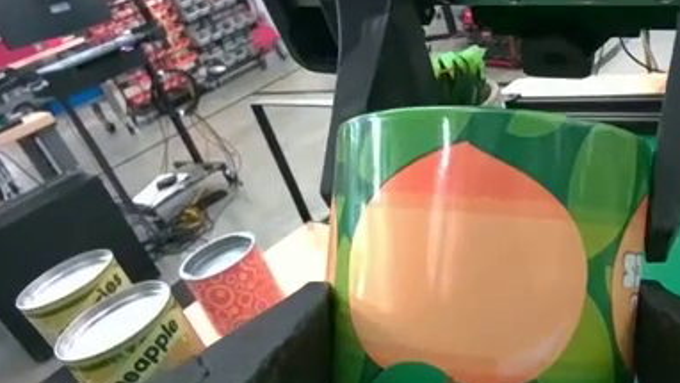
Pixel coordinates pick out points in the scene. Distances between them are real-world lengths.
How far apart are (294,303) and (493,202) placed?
0.037m

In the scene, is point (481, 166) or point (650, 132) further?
point (650, 132)

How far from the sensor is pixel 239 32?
6172mm

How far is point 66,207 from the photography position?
2.624 m

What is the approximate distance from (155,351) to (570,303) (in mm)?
299

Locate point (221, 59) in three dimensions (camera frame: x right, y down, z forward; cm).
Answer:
(-115.4, -131.8, 606.3)

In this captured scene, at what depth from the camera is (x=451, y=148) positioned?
0.087 meters

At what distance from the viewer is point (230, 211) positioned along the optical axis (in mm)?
3398

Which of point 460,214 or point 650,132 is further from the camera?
point 650,132

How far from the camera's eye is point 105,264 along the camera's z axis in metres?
0.442

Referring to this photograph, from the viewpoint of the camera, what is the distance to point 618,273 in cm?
8.6

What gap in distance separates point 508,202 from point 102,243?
2849 mm

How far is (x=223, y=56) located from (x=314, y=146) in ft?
8.854

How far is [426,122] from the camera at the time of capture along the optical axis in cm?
8.9

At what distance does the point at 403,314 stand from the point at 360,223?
1.7cm

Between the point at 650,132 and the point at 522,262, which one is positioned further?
the point at 650,132

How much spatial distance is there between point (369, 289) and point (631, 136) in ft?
0.161

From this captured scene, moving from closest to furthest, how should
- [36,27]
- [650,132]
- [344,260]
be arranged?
[344,260]
[650,132]
[36,27]

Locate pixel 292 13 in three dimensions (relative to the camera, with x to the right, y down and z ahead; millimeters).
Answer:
(-15, -59, 196)

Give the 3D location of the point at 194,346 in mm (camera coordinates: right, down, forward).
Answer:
(-86, 94, 364)

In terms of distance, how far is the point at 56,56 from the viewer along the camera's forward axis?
358.5 centimetres

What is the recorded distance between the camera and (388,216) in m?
0.091

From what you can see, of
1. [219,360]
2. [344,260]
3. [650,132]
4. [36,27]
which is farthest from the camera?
[36,27]
